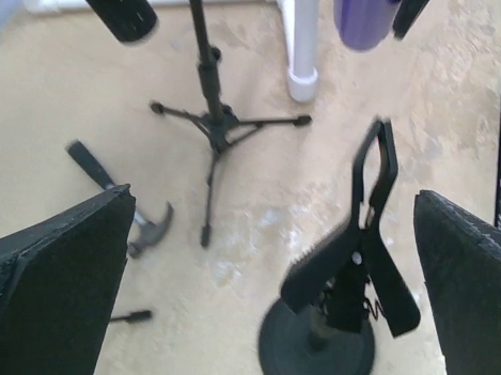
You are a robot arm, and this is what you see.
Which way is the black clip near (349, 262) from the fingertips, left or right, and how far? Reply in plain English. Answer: That's 2.6cm right.
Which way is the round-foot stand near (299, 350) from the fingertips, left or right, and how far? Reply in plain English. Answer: That's 0.9cm right.
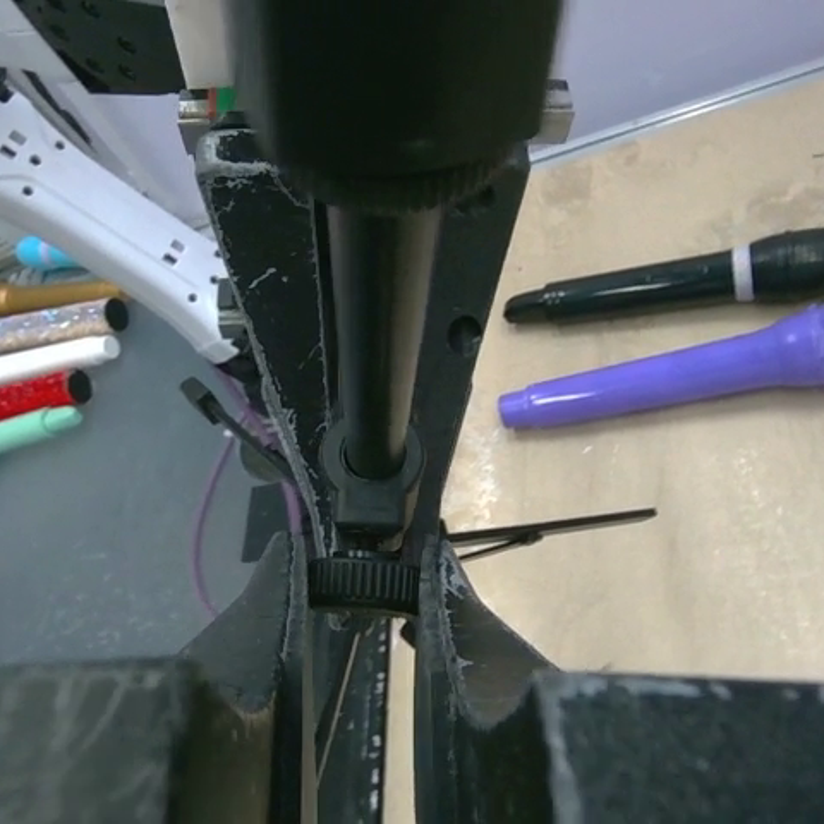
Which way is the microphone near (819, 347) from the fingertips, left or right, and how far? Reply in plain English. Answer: That's 25.5cm right.
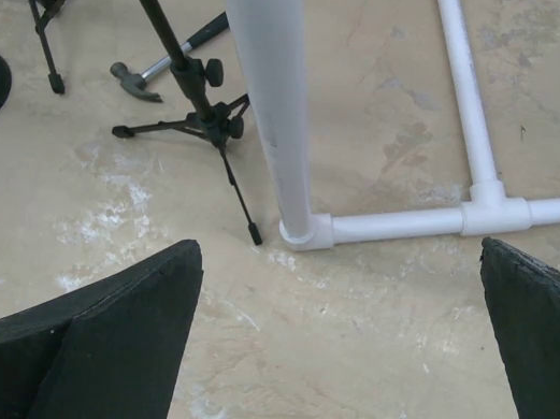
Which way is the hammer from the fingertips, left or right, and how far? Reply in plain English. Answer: That's 22.7cm left.
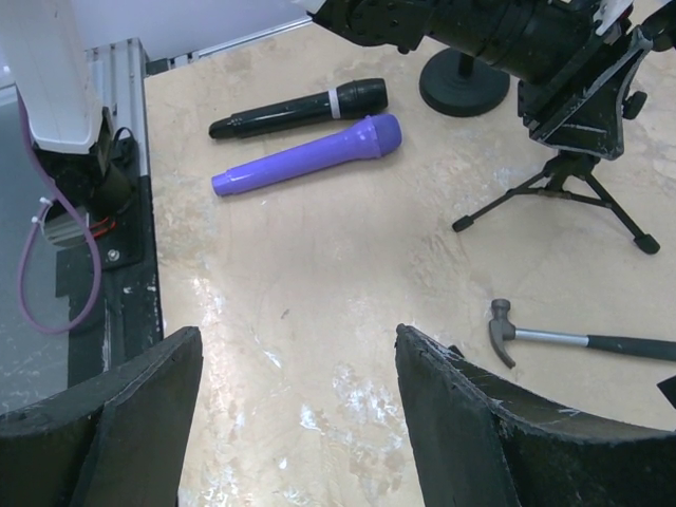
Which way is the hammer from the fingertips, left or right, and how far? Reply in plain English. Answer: That's 32.9cm right.
